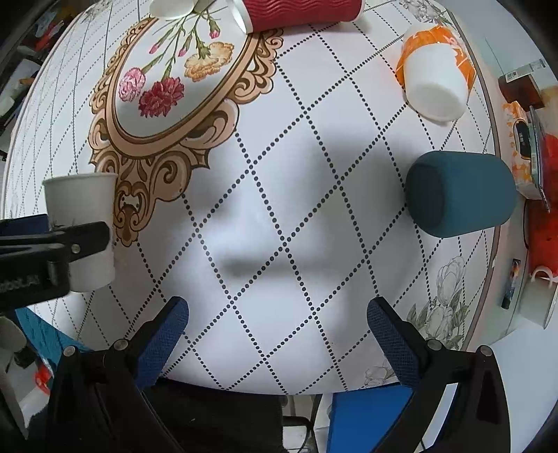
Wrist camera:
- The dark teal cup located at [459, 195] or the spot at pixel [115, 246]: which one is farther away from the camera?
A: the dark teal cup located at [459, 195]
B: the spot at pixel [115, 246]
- B
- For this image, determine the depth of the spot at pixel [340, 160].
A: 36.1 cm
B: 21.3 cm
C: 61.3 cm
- B
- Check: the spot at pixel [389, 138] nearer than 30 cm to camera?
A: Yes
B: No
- A
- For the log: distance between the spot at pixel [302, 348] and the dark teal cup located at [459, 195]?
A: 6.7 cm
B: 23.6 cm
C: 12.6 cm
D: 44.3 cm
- B
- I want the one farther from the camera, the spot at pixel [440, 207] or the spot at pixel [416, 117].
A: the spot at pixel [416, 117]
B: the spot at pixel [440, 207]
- A
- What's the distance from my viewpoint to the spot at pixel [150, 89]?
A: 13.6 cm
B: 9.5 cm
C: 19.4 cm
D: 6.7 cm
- C
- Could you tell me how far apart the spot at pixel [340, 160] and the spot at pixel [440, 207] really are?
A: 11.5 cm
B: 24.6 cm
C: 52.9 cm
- A
